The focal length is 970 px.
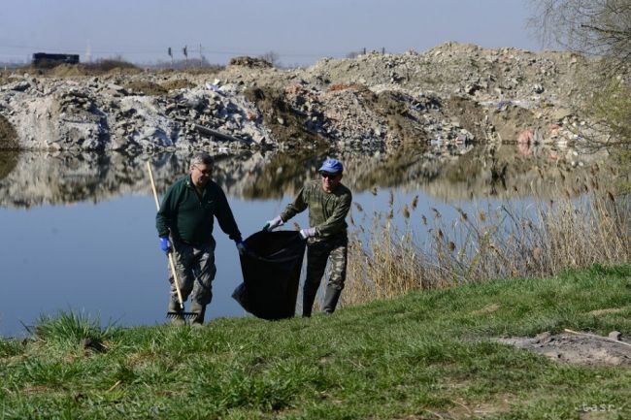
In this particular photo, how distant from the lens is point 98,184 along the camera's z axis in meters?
30.9

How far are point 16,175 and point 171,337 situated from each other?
27.2 metres

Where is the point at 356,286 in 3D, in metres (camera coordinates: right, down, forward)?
(0.59, 1.09, 13.79)

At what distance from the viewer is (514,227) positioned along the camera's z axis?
14.7m

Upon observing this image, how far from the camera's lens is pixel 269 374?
5773mm

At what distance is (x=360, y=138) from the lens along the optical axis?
5078cm

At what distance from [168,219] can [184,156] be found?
29.8 meters

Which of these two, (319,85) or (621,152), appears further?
(319,85)

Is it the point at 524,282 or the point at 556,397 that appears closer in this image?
the point at 556,397

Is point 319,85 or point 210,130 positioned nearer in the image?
point 210,130

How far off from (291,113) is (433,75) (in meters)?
19.3

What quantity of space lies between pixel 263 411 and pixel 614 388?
194 centimetres

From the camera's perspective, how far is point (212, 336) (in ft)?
22.9

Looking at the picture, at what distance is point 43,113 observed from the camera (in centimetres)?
4244

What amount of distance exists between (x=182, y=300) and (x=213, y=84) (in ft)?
134

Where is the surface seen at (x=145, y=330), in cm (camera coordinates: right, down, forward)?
(-142, 101, 809)

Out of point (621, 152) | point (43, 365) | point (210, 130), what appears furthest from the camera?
point (210, 130)

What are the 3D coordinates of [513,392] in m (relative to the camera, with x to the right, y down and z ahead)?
(1.11, 1.03, 5.45)

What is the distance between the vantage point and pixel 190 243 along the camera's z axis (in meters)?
10.3

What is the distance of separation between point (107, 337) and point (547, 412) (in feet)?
12.0

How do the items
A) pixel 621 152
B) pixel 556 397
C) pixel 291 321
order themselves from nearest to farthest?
pixel 556 397 < pixel 291 321 < pixel 621 152

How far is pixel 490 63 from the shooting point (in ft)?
228

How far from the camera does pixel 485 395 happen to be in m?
5.39
